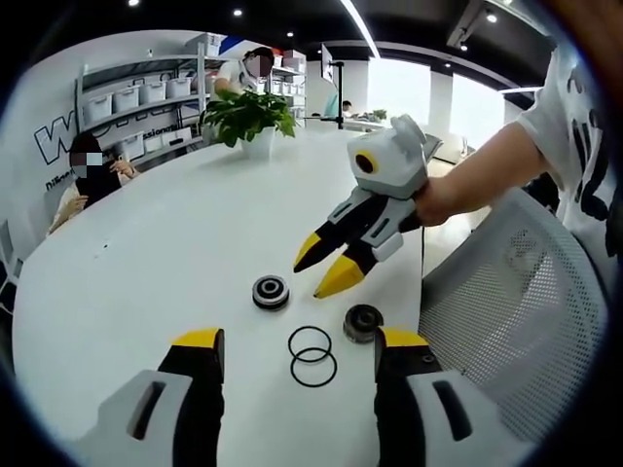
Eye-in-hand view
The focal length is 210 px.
How far from the camera would you say pixel (327, 259) is?
1: 11.9 inches
2: 81.2 inches
3: 42.8 inches
4: 22.6 inches
Answer: 1: 11.9 inches
If you measured straight from pixel (159, 182) to pixel (190, 103) with a ruler, what would you get?
1: 34.6 inches
2: 57.8 inches
3: 96.7 inches
Answer: 3: 96.7 inches
How far is pixel (186, 121) from pixel (384, 148)?
1: 79.8 inches
2: 189.9 inches
3: 123.1 inches
Answer: 3: 123.1 inches
What distance is pixel (384, 148) from the camera at?
1: 20.2 inches
2: 6.7 inches
3: 3.9 inches
4: 11.6 inches
Answer: 2: 6.7 inches
How far away from the viewer does pixel (190, 103) sit?
1: 41.2 inches
2: 82.1 inches
3: 10.4 inches
4: 20.7 inches
Answer: 2: 82.1 inches
What's the depth to pixel (281, 396)?
1: 3.9 inches
2: 8.5 inches
3: 5.8 inches
4: 12.6 inches
Answer: 3: 5.8 inches
does pixel (186, 121) sit further than 200 inches away from the lens
1: Yes
2: No
Answer: 2: No
Tell me whether pixel (443, 126) is closer to the camera than pixel (159, 182).
1: Yes
2: No
Answer: 2: No
